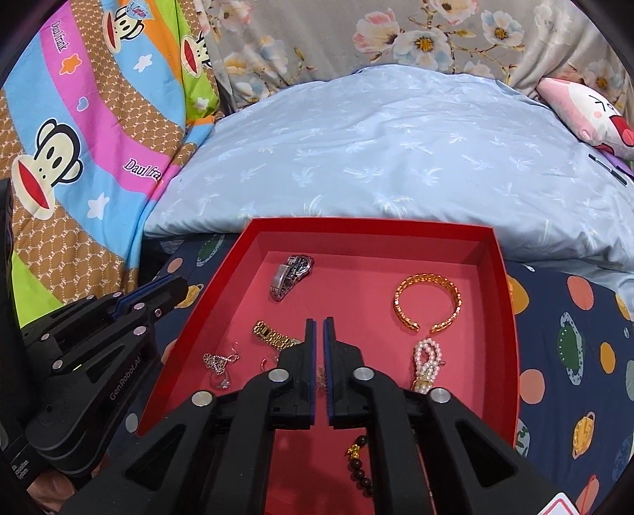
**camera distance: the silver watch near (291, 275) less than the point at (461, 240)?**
no

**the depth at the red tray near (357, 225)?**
roughly 0.219 m

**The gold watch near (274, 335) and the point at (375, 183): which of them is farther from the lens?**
the point at (375, 183)

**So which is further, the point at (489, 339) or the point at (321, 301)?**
the point at (321, 301)

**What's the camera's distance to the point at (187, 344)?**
roughly 0.177 m

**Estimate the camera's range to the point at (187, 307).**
roughly 0.259 m

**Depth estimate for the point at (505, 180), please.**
roughly 0.232 m

